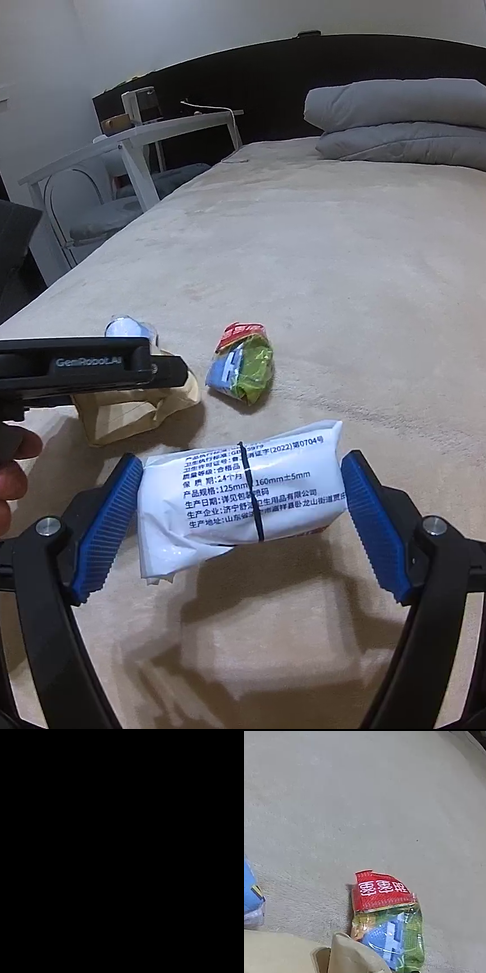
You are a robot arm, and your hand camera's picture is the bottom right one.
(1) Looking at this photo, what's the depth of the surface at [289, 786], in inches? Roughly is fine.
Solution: The surface at [289, 786] sits about 9 inches away.
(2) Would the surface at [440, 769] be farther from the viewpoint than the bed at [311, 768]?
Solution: yes
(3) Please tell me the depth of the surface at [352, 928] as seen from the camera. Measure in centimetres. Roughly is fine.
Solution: That's 17 centimetres.
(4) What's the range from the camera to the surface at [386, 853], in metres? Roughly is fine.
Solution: 0.24 metres from the camera.
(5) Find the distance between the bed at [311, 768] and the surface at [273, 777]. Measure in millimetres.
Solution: The distance is about 55 millimetres.
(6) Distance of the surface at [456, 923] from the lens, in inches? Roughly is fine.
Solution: 9 inches, roughly.
